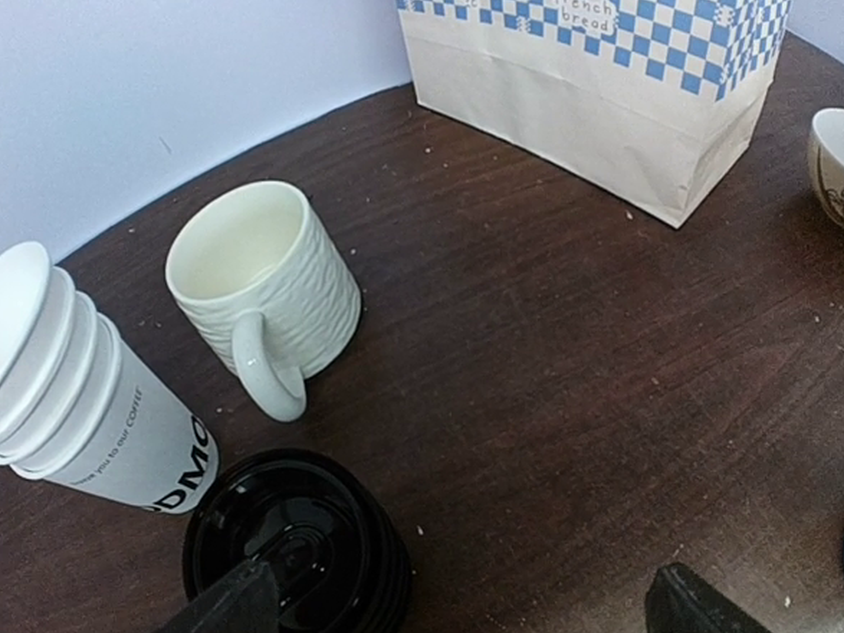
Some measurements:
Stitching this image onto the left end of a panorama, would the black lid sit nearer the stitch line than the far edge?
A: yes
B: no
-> B
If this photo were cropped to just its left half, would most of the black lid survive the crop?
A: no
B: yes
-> B
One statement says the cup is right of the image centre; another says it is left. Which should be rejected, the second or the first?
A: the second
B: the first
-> B
